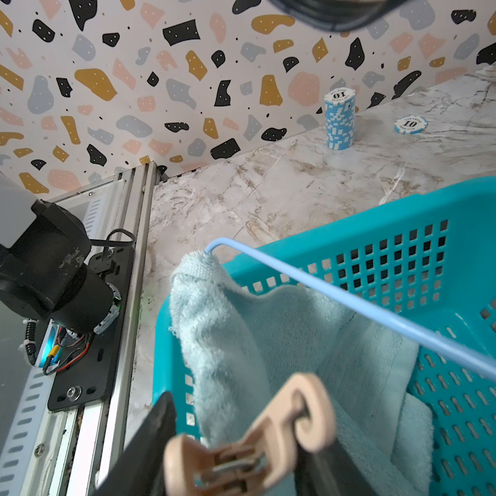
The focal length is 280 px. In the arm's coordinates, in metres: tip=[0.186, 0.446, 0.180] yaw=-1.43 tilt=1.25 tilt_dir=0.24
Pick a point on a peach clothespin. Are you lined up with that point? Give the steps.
Peach clothespin: pixel (272, 429)
Going straight down, the gripper lands at: (290, 475)
Gap right in the picture ≈ 0.015 m (measured parallel to the ground, though from here the point appears left of the landing spot)
Gap up in the picture ≈ -0.012 m (measured parallel to the ground, though from here the point appears above the landing spot)
Picture right, in the arm's axes = (cos(yaw), sin(yaw)) = (cos(-1.43), sin(-1.43)) = (0.140, -0.990)
Picture up, in the arm's axes = (-sin(yaw), cos(yaw)) = (0.990, 0.140)
Move = gap right · picture right + gap up · picture up = 0.015 · (0.140, -0.990) + (-0.012) · (0.990, 0.140) = (-0.010, -0.017) m
Goal = tip + move = (0.186, 0.446) + (-0.010, -0.017) = (0.176, 0.429) m
Length of the move = √((-0.010)² + (-0.017)²) = 0.01972 m
Lined up (within 0.02 m)? 0.01972 < 0.02, so yes
